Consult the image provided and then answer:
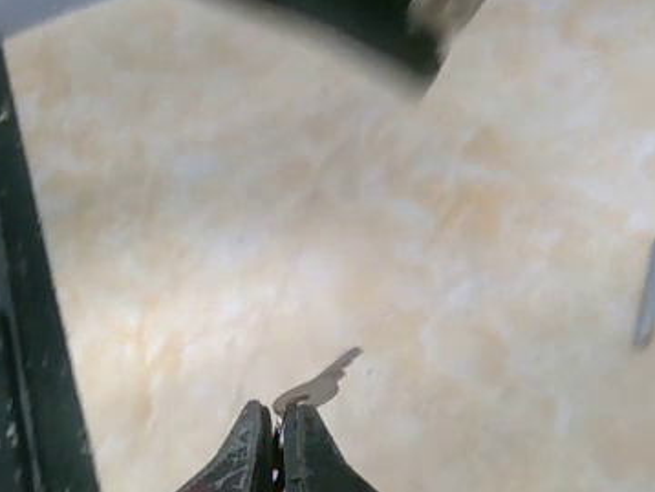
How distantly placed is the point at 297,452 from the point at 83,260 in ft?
1.01

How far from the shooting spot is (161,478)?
29.0 cm

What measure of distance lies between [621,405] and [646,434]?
0.049 ft

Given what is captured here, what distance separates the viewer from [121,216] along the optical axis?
1.331 feet

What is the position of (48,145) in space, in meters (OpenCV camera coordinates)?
(-0.180, -0.065, 0.466)

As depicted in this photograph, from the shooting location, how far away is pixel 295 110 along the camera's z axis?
0.45 meters

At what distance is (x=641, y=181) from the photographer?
35.9 cm

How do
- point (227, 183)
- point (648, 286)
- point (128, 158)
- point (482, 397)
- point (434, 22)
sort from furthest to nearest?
point (128, 158) > point (227, 183) > point (648, 286) > point (482, 397) > point (434, 22)

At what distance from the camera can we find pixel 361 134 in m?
0.42

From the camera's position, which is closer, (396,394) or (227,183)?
(396,394)

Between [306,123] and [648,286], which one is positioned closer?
[648,286]

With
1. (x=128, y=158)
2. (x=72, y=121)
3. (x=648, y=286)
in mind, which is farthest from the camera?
(x=72, y=121)

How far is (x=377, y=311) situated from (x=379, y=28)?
183 millimetres

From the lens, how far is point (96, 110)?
48.3cm

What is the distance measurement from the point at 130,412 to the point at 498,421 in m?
0.16

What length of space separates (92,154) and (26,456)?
20.7cm

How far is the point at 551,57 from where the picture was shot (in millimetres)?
437

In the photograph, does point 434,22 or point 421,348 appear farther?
point 421,348

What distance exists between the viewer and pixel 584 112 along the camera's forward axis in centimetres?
40.0

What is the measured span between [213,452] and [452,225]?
0.526ft

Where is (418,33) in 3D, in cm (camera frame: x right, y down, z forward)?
(2.0, -4.6, 16.2)

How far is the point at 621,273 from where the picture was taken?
1.063ft

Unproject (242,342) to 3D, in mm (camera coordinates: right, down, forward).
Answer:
(-40, 45, 332)
